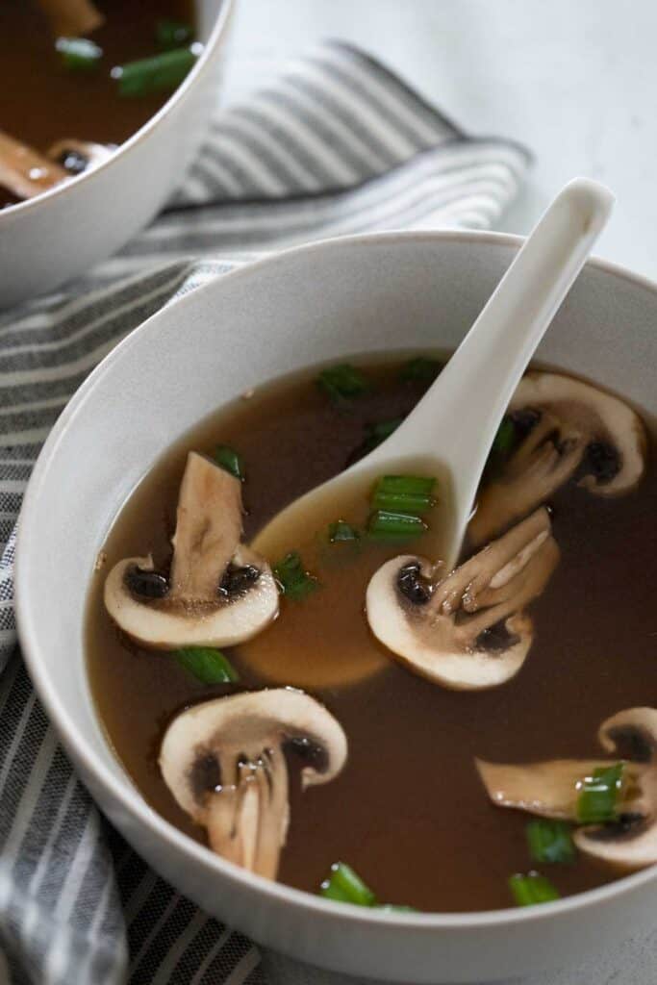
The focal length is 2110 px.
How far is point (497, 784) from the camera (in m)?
0.443
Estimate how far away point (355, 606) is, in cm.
47.3
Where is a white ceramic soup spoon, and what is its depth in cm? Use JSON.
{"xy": [469, 379], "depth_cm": 49.0}
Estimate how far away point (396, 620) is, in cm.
46.8
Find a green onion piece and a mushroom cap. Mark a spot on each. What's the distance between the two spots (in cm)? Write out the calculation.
Green onion piece: pixel (155, 72), depth ≈ 59.7 cm
Mushroom cap: pixel (199, 573), depth ≈ 47.5 cm
Offset in the image plane ≈ 13.9 cm
Depth offset = 59.7 - 47.5 = 12.2 cm
Straight-line distance = √(offset in the image plane² + depth offset²) = √(13.9² + 12.2²) = 18.5 cm
